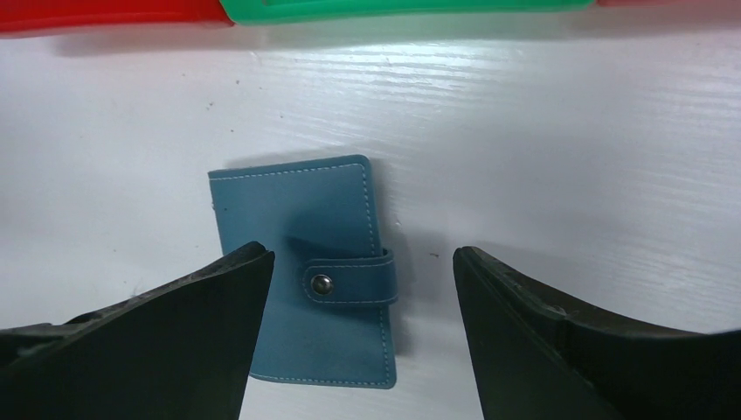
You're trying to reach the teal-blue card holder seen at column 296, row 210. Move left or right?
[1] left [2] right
[1]
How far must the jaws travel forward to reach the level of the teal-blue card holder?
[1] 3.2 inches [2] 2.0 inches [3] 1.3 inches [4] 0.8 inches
[4]
